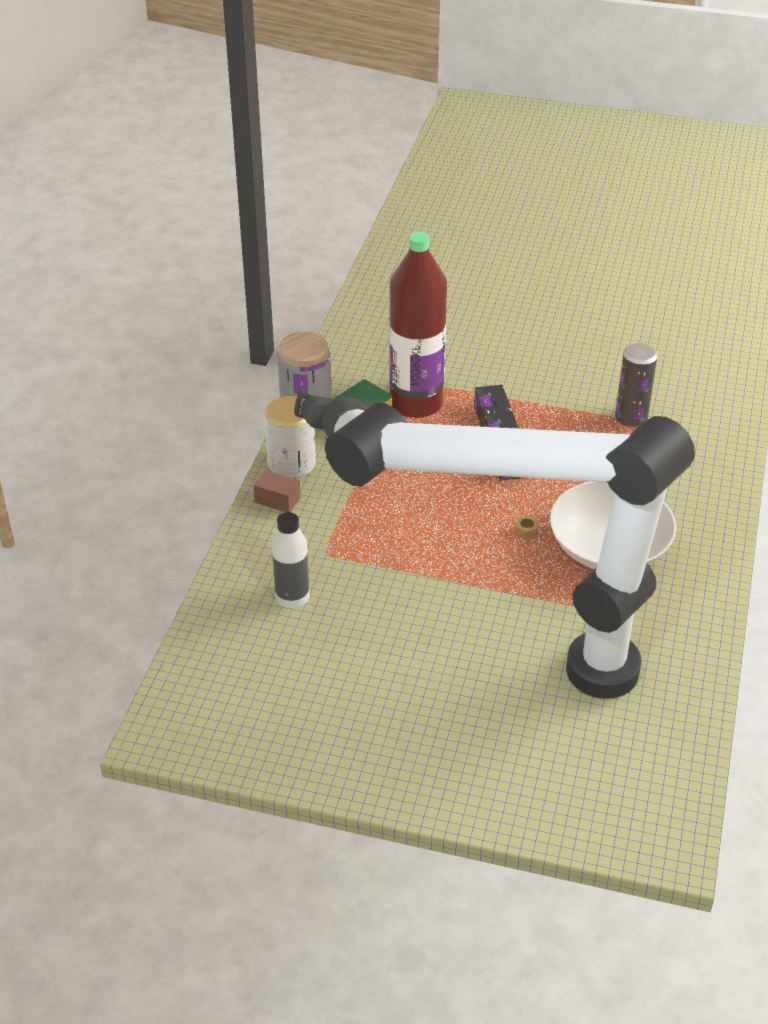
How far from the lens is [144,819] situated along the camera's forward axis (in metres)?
2.77

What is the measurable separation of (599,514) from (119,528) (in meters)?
1.45

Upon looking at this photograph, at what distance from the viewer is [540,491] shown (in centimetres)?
227.0

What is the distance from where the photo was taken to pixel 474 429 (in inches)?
70.00

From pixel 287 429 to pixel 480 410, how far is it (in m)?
0.34

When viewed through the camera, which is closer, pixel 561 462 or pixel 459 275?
pixel 561 462

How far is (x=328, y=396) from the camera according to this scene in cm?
237.6

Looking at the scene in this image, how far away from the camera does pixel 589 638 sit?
76.38 inches

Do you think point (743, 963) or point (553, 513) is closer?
point (553, 513)

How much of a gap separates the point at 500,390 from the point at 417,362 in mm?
153

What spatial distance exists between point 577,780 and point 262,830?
1.02 meters

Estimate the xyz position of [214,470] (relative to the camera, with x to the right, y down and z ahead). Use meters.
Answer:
(-0.397, -0.097, 3.489)

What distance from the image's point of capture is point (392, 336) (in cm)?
232.2

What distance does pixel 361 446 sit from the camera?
178.2 centimetres

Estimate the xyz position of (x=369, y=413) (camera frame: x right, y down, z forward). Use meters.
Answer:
(-0.018, -0.120, 1.821)

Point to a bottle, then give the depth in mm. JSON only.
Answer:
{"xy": [417, 331], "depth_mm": 2286}

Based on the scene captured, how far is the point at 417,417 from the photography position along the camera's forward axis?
2.40m

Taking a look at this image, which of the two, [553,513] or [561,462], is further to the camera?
[553,513]
